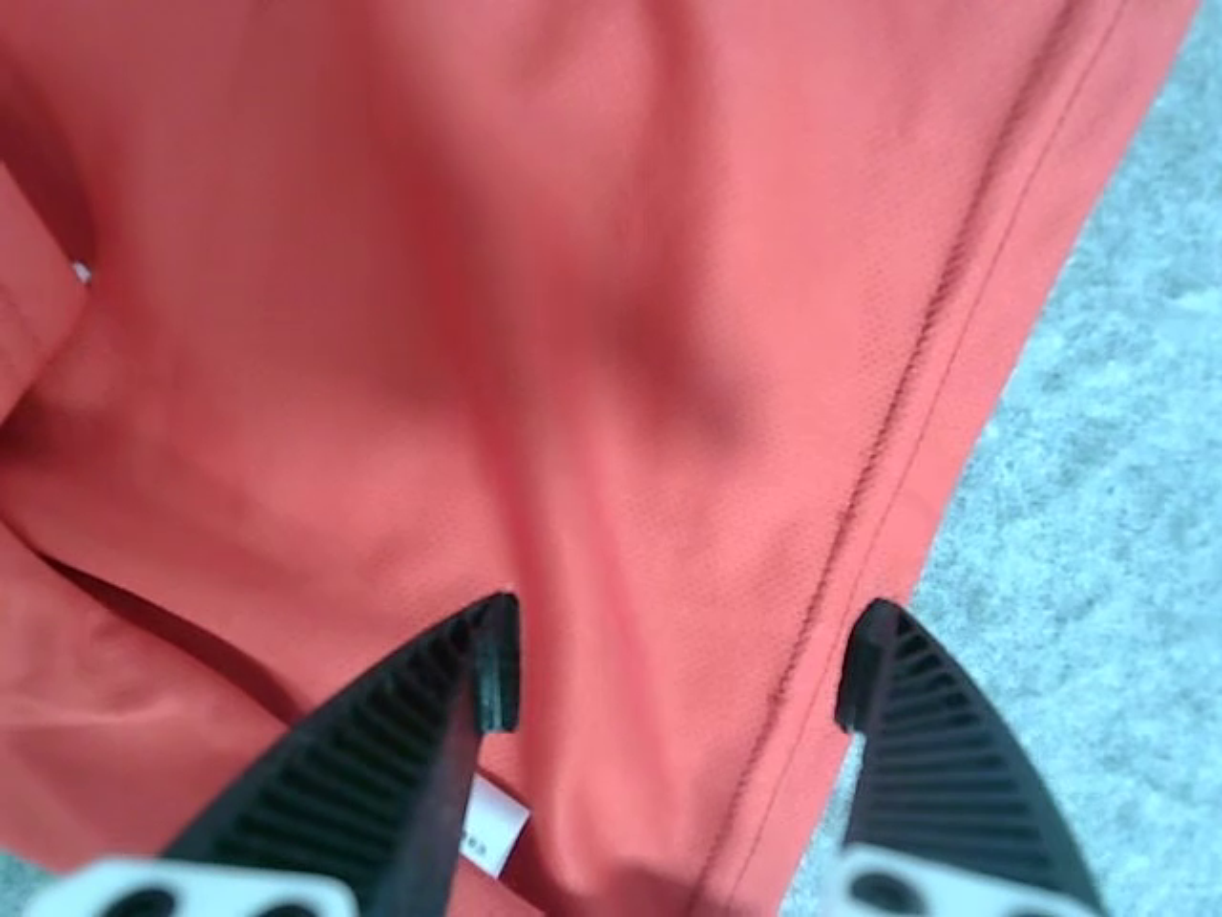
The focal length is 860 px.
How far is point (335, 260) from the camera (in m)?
0.154
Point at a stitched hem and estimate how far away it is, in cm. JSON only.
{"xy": [936, 342], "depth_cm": 15.6}
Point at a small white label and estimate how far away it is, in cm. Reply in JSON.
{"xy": [493, 816], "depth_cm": 16.8}
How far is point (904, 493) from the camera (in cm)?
16.1
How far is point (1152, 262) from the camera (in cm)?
15.5
